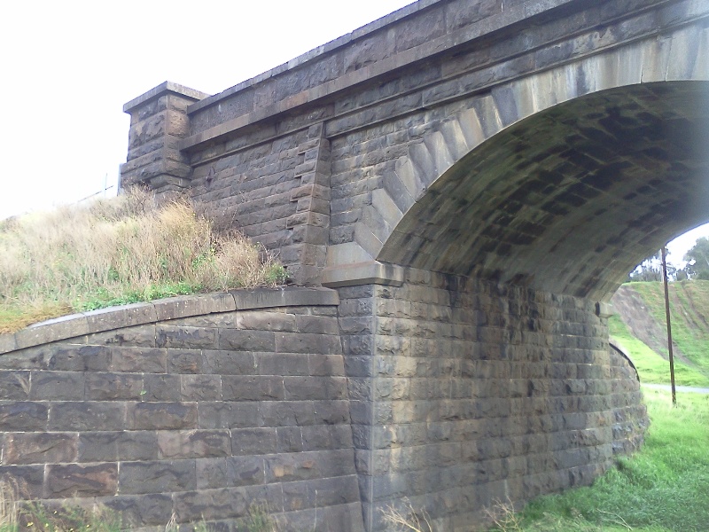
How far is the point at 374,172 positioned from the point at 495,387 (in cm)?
361

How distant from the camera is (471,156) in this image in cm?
777

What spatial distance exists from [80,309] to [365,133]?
4.06 metres

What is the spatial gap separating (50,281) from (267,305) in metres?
2.80

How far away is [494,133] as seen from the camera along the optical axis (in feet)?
24.5

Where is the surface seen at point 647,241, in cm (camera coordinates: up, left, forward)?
(44, -530, 1250)

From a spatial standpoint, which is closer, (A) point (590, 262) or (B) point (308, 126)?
(B) point (308, 126)

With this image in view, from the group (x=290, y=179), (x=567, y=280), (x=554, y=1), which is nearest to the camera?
(x=554, y=1)

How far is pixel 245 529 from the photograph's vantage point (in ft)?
22.9

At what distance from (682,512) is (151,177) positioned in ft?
32.1

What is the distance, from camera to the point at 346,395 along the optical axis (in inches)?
331

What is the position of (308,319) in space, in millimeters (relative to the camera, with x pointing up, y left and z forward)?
(-658, 560, 8477)

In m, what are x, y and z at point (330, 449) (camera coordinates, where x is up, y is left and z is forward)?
(-2.14, 0.28, 8.02)

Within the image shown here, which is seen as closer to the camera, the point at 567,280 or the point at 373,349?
the point at 373,349

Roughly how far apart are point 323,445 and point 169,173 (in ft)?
18.8

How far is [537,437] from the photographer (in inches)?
415

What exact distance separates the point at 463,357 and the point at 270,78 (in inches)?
192

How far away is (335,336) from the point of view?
28.2ft

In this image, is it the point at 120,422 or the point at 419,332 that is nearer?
the point at 120,422

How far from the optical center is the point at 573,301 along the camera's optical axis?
1227cm

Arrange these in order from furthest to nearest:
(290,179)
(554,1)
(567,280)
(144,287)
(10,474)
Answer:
1. (567,280)
2. (290,179)
3. (144,287)
4. (554,1)
5. (10,474)

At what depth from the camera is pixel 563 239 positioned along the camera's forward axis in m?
10.8

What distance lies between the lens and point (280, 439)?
766cm
